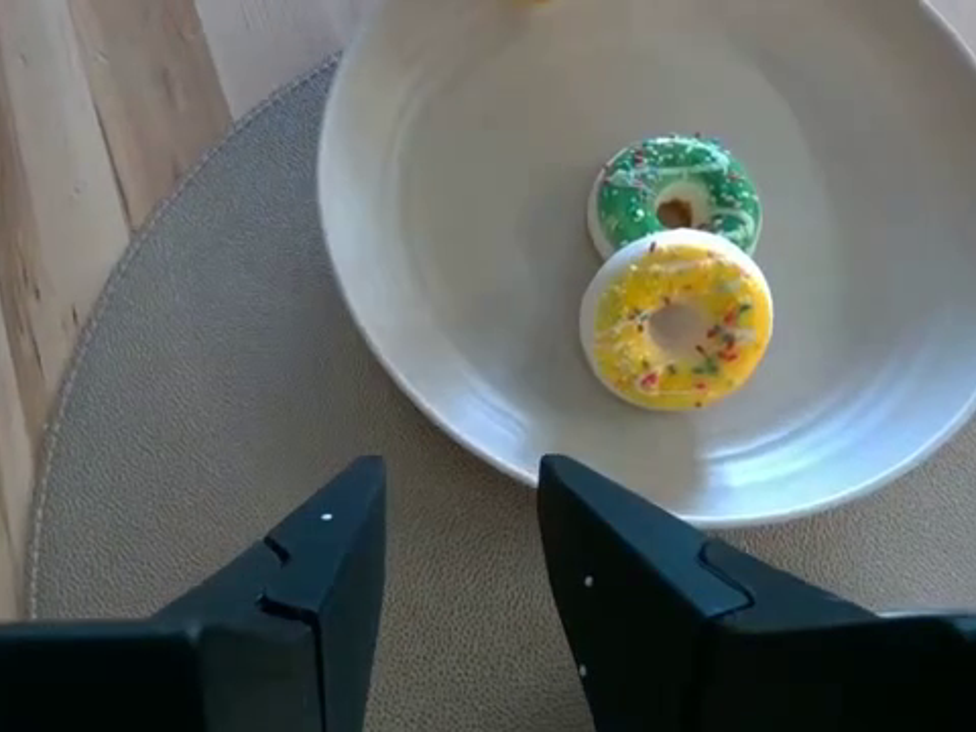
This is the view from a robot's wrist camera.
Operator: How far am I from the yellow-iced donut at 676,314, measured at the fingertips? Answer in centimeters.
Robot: Around 8.7 centimetres
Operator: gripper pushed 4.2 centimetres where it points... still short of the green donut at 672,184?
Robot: Yes
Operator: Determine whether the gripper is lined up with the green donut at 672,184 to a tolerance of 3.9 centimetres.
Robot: No
